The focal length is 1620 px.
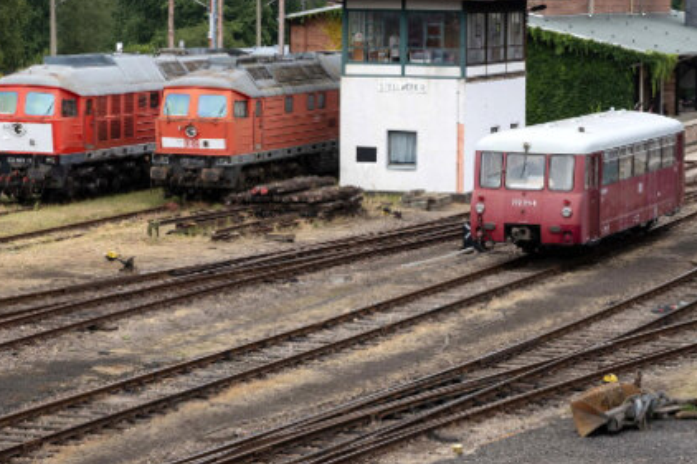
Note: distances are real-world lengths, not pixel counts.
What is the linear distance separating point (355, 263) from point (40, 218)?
10.2 m

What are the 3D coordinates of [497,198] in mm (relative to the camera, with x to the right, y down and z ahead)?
(3194, -705, 34566)

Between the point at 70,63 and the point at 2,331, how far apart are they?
1832 cm

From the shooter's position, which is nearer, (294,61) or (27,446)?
(27,446)

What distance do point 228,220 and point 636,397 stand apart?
20.1 meters

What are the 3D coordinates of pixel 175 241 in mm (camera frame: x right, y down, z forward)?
(-4066, 228, 38976)

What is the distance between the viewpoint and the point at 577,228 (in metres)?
34.0

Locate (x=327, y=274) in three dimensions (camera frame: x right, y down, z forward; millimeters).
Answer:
(-430, 911, 34700)

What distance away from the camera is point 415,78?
4426cm

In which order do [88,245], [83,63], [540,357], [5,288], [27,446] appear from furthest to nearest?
[83,63]
[88,245]
[5,288]
[540,357]
[27,446]

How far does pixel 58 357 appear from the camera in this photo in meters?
26.7

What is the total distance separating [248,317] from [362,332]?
2.61m

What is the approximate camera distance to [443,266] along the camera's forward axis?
35.8 m

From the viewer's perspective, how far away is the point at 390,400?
24128mm

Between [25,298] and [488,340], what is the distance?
8841 millimetres

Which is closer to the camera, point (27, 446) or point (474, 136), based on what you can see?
point (27, 446)

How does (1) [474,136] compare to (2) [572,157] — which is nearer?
(2) [572,157]

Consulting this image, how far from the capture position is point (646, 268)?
118ft

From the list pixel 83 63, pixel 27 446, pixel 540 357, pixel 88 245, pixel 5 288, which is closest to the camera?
pixel 27 446

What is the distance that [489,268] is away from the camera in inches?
1391

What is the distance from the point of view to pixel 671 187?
39602 mm

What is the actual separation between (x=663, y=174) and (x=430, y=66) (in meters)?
8.08

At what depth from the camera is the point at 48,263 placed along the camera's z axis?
35980 mm
